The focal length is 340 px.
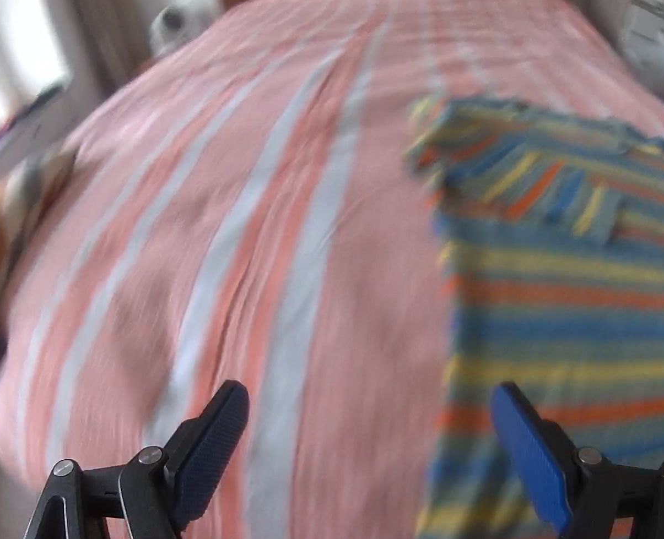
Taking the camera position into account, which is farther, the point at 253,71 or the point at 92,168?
the point at 253,71

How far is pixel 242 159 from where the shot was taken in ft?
1.101

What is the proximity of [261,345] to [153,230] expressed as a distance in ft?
0.575

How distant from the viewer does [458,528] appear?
0.122m

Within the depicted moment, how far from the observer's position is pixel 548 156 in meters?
0.280

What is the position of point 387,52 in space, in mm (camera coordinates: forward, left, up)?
(525, -89, 398)

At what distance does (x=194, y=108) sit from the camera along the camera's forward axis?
46.7cm

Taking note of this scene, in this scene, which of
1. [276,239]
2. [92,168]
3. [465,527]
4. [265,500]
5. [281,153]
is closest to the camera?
[465,527]

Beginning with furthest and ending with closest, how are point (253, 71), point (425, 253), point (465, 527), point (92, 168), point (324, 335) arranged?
point (253, 71) → point (92, 168) → point (425, 253) → point (324, 335) → point (465, 527)

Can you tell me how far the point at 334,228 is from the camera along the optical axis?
25.1 centimetres

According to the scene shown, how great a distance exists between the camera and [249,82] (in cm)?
49.3

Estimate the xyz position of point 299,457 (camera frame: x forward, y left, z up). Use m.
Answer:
(0.158, 0.019, -0.097)

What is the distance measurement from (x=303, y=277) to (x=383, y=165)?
13.4 centimetres

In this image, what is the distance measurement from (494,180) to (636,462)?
23.9 cm

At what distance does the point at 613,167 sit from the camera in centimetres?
26.7

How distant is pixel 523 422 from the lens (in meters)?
0.076

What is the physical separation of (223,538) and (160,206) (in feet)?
0.965

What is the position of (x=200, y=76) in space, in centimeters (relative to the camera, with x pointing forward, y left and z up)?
(59.3, 28.3, 40.3)

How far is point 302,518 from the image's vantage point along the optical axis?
0.456 ft

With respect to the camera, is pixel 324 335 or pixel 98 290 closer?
pixel 324 335

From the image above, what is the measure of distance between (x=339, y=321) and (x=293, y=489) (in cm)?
10.1

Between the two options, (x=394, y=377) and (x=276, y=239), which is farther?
(x=276, y=239)

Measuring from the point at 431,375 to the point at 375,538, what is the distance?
0.308 ft
